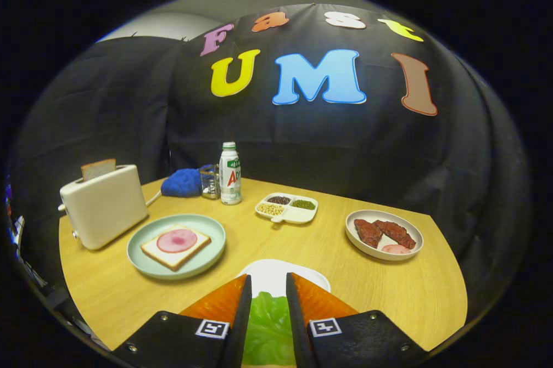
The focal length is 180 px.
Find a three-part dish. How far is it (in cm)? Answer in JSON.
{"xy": [288, 209], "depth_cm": 48.1}
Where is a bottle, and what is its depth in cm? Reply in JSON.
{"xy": [230, 174], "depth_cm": 49.3}
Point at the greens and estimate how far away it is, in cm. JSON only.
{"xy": [268, 329], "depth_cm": 16.5}
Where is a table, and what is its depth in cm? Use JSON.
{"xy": [134, 296], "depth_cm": 18.4}
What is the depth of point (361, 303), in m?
0.205
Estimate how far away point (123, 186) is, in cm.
31.1
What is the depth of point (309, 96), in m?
0.529
